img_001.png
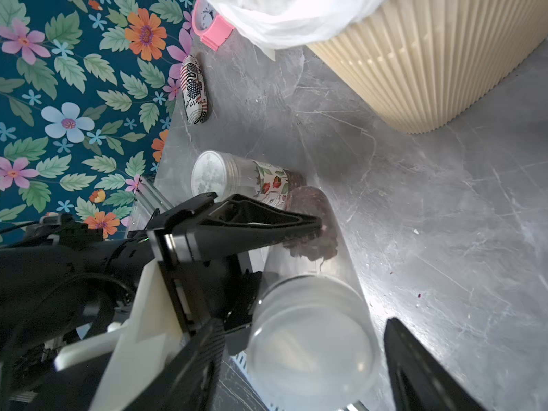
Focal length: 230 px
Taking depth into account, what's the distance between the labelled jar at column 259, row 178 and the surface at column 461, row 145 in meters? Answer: ~0.244 metres
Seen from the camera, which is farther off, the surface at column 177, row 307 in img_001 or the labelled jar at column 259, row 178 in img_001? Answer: the labelled jar at column 259, row 178 in img_001
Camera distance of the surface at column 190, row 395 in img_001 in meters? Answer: ~0.077 metres
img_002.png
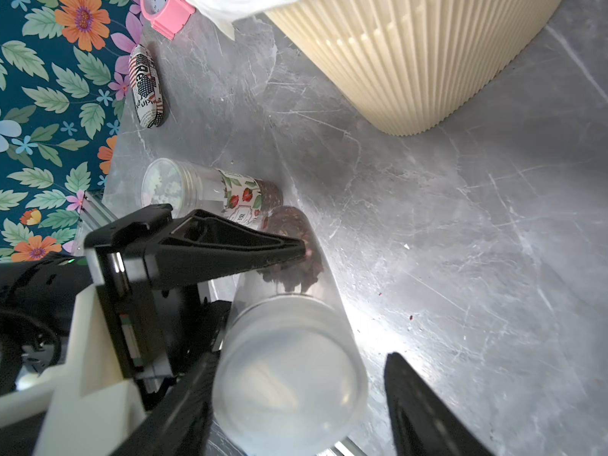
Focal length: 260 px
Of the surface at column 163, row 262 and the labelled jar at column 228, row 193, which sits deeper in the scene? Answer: the labelled jar at column 228, row 193
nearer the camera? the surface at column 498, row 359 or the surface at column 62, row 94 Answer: the surface at column 498, row 359
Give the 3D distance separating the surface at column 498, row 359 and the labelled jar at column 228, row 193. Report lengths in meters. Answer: ~0.309 metres
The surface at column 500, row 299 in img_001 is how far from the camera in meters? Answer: ~0.223 metres
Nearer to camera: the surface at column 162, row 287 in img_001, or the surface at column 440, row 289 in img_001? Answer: the surface at column 162, row 287 in img_001
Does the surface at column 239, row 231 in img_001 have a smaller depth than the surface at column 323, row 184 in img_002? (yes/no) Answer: yes
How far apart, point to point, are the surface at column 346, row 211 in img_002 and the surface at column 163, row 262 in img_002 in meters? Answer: ~0.237 metres
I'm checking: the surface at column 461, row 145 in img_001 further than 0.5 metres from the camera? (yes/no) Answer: no
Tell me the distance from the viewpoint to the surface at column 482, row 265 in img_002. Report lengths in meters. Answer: ~0.263 metres
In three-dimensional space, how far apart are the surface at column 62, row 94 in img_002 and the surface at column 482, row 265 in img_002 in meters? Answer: ~0.810 metres
